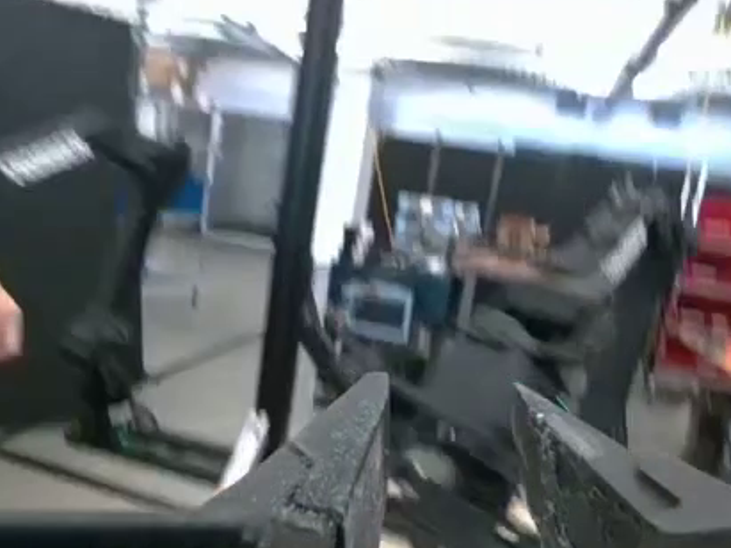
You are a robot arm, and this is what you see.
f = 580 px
Q: In the actual world, the spot at pixel (361, 249) is how far from the spot at pixel (671, 132) in metres? Answer in JSON.
A: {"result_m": 2.54}
Q: In the actual world, the spot at pixel (105, 363) is how far from the spot at pixel (452, 312) in metres? Answer in JSON.
A: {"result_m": 2.19}
Q: In the actual world, the spot at pixel (518, 265) is how far from the spot at pixel (127, 91) in metres? Answer in JSON.
A: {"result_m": 1.95}
Q: Depth to the spot at pixel (54, 267), please. (Unit: metres) Answer in JSON.
A: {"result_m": 2.51}
